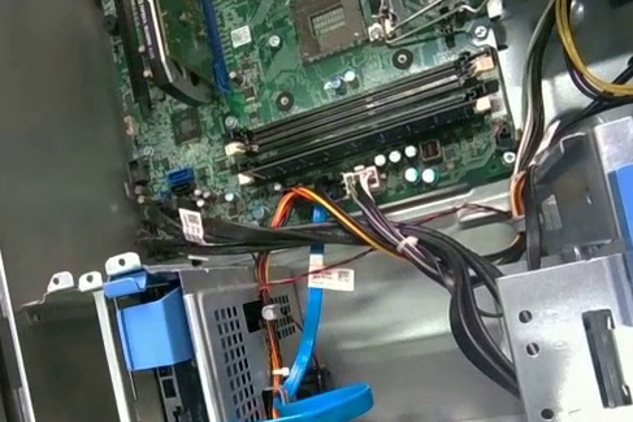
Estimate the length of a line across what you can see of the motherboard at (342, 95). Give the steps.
Physical size ≈ 25.4 cm
Opposite edges: (122, 95), (503, 95)
Size in pixels = 503 - 122 = 381 px
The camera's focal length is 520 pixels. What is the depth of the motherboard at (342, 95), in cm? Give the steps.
Distance = focal length * physical size / size in pixels = 520 * 25.4 / 381 = 34.7 cm
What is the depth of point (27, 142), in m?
0.27
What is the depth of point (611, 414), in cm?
14.8
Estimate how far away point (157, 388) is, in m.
0.21
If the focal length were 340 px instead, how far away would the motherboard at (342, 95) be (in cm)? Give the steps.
Distance = focal length * physical size / size in pixels = 340 * 25.4 / 381 = 22.7 cm
